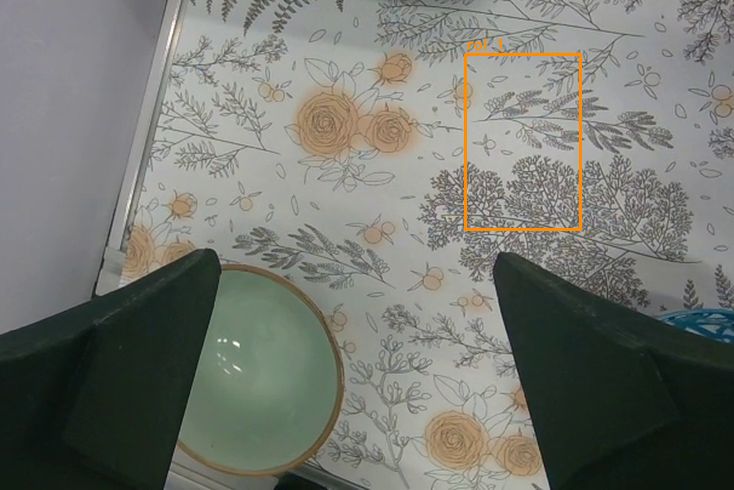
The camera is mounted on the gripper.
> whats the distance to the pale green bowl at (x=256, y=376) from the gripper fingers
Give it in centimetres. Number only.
18.5
